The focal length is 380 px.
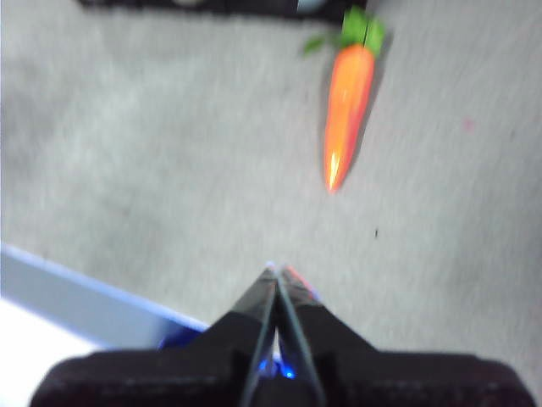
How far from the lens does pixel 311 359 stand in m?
0.076

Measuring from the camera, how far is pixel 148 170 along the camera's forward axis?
16.36 inches

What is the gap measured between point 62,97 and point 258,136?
272 millimetres

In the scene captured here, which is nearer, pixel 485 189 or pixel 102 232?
pixel 485 189

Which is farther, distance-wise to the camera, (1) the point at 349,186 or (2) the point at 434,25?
(2) the point at 434,25

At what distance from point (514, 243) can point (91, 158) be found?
43.3cm

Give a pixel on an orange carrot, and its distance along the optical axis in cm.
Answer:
(346, 98), 35.2 cm

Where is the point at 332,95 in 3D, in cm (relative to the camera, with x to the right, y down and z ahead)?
(5.2, -10.1, 36.1)

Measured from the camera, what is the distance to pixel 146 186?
41.0cm

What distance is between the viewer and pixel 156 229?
0.391 m

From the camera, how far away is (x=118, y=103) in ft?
1.498

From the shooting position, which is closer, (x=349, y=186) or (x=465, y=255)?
(x=465, y=255)

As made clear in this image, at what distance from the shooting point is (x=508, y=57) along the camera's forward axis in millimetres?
363

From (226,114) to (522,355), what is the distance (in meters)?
0.344

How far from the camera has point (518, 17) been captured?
374 mm

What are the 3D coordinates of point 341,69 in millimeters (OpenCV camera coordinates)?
(60, -124, 360)

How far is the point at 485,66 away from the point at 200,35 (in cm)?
31.6

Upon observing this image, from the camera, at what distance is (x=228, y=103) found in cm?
42.1
